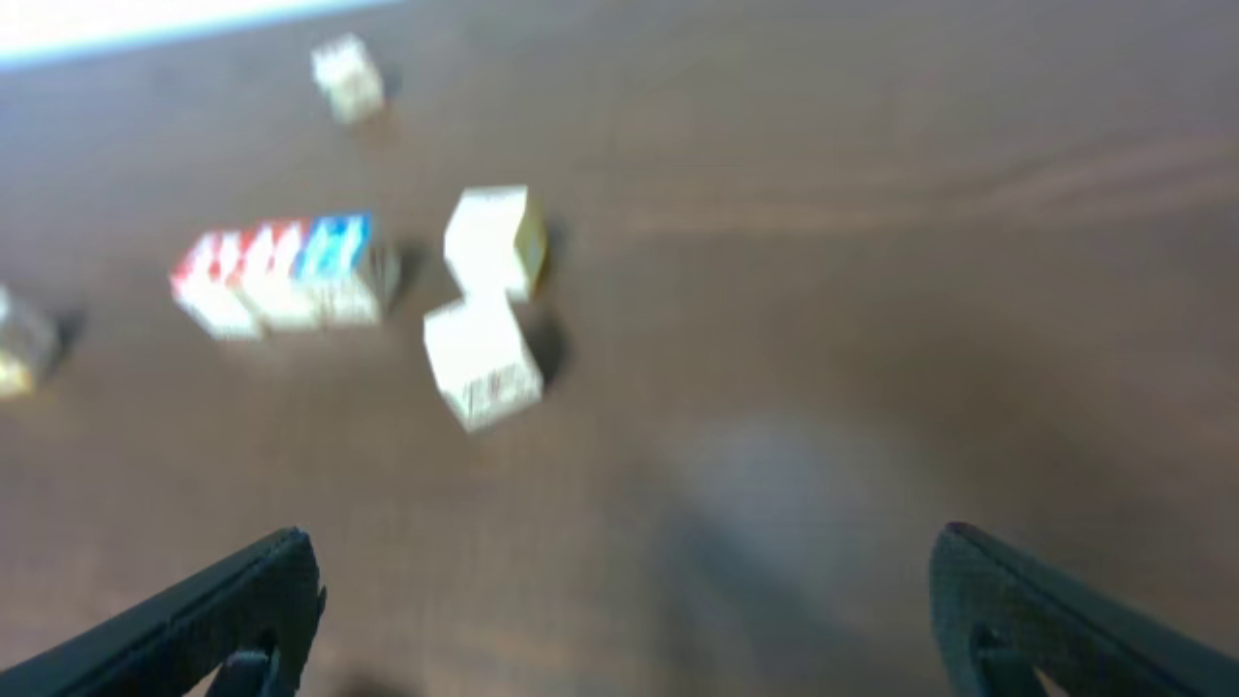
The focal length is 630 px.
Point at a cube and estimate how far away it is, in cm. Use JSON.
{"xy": [496, 231], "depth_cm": 25.2}
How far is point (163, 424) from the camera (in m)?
0.263
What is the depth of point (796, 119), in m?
0.312
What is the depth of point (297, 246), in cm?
27.1
